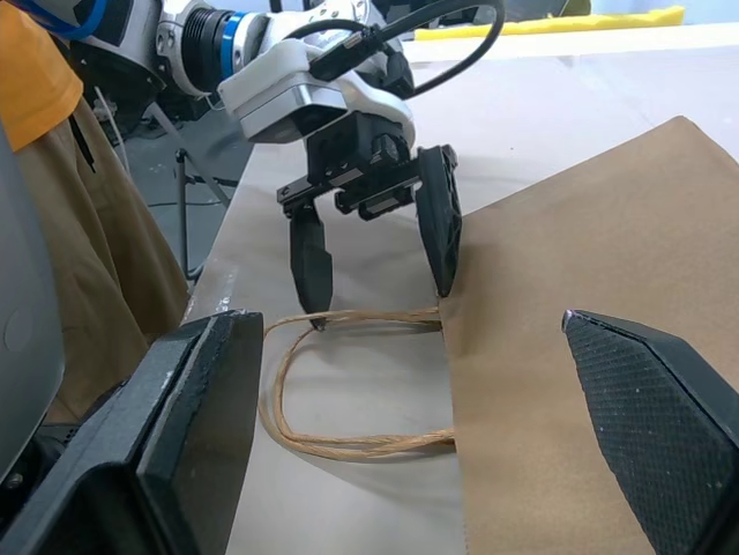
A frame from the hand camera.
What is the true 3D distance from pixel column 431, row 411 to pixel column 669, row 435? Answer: About 14.4cm, straight-line.
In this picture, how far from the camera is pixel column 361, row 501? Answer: It's roughly 17.8cm from the lens.
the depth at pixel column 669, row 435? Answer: Pixel column 669, row 435 sits about 6.7cm away.
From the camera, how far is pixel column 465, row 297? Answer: Roughly 23.5cm.
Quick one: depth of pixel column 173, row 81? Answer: The camera is 30.2cm from pixel column 173, row 81.
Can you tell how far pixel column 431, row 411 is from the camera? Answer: I'd say 20.5cm.
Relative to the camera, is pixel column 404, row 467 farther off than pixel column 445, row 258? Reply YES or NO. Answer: NO
